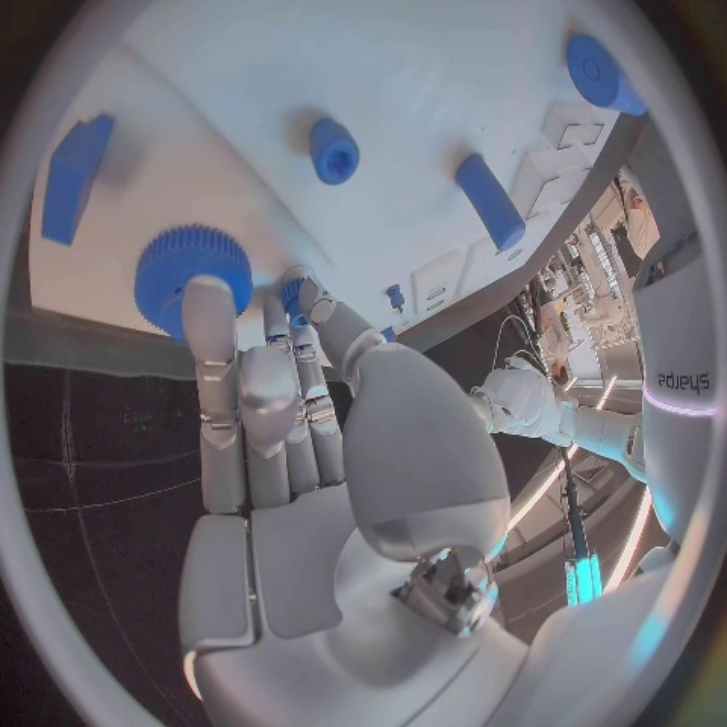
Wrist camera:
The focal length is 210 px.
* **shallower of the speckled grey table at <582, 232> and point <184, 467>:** Can't see any speckled grey table.
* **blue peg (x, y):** <491, 200>
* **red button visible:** N.
